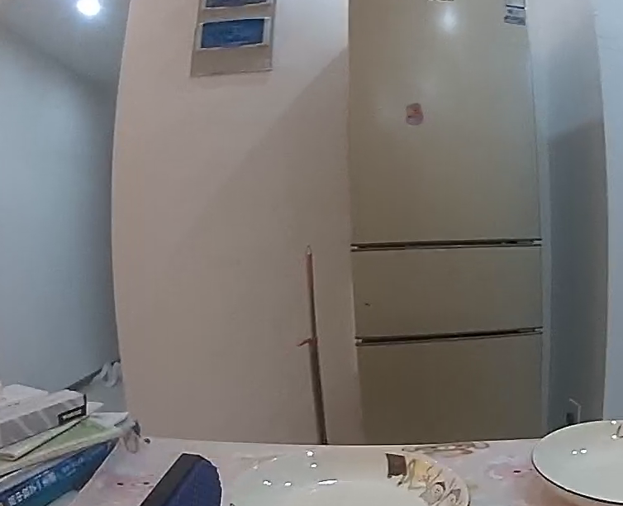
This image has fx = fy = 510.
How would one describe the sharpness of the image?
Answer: Somewhat soft and lacking fine detail.
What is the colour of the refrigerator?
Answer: The refrigerator is beige with a slightly golden tone.
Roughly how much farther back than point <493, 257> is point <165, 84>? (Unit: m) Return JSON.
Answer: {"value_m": 0.59}
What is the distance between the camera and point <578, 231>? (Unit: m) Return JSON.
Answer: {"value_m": 1.55}
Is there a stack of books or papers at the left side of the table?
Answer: Yes, there is.
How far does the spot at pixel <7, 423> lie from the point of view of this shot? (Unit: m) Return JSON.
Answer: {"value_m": 0.45}
